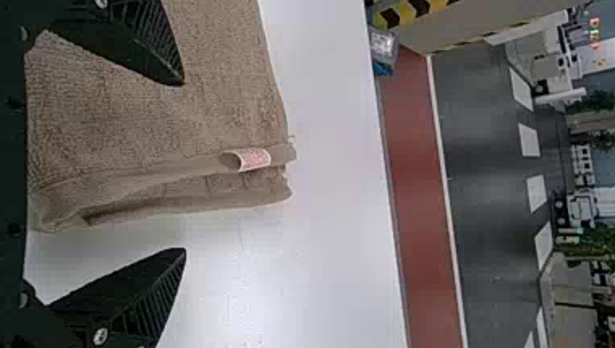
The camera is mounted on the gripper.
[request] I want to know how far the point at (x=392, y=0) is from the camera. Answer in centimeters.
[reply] 201 cm.
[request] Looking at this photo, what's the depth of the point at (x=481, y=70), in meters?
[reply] 4.19 m.
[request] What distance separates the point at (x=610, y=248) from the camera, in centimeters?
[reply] 651 cm.
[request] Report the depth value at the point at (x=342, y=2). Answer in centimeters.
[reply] 39 cm.
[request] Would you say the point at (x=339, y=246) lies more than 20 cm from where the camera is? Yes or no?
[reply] Yes.
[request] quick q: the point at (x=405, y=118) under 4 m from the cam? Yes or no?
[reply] Yes.
